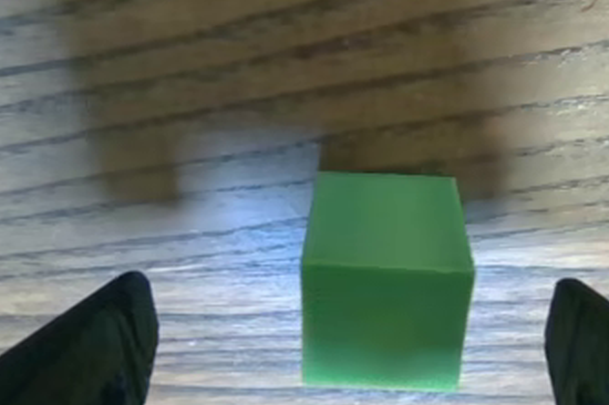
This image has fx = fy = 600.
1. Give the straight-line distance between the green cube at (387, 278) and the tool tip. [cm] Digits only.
1.2
